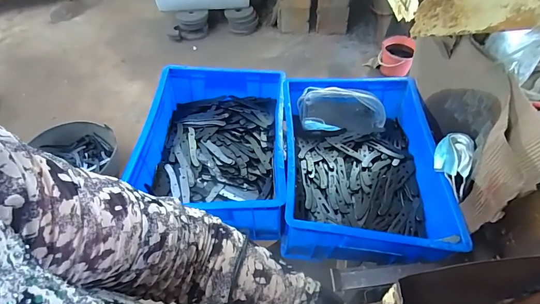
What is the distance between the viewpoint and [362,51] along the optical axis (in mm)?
2114

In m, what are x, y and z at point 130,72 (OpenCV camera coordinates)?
(-0.884, -0.507, 2.049)

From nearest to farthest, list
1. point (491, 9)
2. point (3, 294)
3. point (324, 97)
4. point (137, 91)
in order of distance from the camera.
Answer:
point (3, 294) < point (491, 9) < point (324, 97) < point (137, 91)

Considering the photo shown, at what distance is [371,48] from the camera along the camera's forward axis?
2113 millimetres

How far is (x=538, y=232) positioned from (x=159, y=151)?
27.46 inches

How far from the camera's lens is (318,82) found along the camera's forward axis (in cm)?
78.4

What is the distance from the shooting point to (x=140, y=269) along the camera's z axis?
251 mm

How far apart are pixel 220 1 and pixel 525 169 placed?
2.051 metres

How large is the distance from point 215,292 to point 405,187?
1.659 ft

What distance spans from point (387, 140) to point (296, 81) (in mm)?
260

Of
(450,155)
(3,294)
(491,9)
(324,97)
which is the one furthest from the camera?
(324,97)

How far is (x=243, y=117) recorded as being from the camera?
82.9 cm

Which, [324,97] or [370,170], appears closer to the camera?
[370,170]

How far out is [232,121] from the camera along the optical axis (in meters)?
0.814

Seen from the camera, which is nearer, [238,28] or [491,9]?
[491,9]

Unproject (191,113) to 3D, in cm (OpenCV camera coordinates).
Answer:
(-20.2, -9.8, 82.6)

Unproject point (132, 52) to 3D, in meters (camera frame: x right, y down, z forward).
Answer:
(-0.887, -0.637, 2.078)

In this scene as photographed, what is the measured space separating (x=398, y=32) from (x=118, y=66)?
177.1cm

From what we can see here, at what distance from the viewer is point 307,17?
7.244 ft

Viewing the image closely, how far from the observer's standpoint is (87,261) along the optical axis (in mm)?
216

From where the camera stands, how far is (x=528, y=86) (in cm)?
49.8

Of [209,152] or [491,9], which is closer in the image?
[491,9]

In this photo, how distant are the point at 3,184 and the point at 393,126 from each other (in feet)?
2.637
